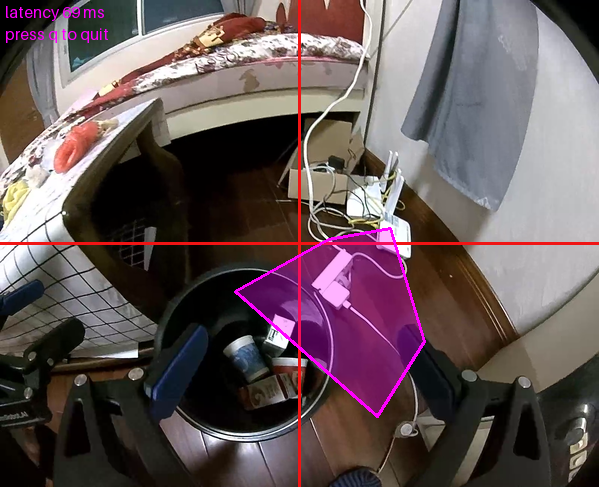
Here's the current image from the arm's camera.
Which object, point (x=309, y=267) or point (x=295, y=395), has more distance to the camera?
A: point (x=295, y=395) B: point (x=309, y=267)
B: point (x=309, y=267)
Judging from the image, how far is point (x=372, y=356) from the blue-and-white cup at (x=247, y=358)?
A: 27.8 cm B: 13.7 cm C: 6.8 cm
A: 27.8 cm
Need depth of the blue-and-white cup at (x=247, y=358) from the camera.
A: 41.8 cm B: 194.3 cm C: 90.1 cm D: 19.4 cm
A: 41.8 cm
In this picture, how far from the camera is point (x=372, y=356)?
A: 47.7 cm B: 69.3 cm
A: 47.7 cm
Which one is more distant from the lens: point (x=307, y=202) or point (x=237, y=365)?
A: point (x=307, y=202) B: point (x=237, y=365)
A: point (x=307, y=202)
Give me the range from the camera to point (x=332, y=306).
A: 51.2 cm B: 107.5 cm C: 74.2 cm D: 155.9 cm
A: 51.2 cm
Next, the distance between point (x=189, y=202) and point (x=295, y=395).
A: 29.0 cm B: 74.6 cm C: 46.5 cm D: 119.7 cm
B: 74.6 cm
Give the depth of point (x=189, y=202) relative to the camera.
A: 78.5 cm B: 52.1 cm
A: 78.5 cm
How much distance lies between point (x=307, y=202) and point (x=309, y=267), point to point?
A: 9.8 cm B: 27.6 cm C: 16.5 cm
B: 27.6 cm
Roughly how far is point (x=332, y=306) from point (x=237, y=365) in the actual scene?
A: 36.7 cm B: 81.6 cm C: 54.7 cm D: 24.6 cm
D: 24.6 cm
